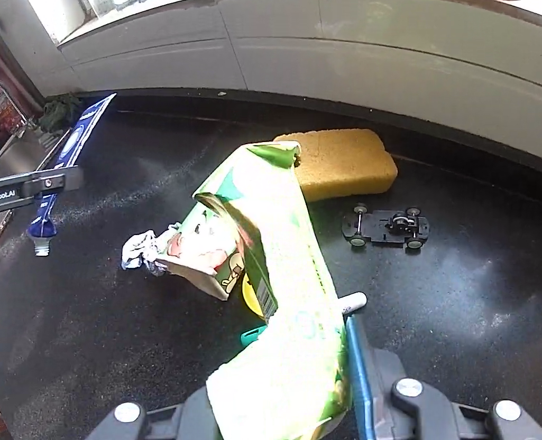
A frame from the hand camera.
The surface at (266, 420) has a depth from the camera of three inches.
Seen from the camera, the surface at (385, 127) lies at a depth of eleven inches.
The camera sees the surface at (421, 367) at a depth of eight inches.
The depth of the surface at (503, 251) is nine inches.
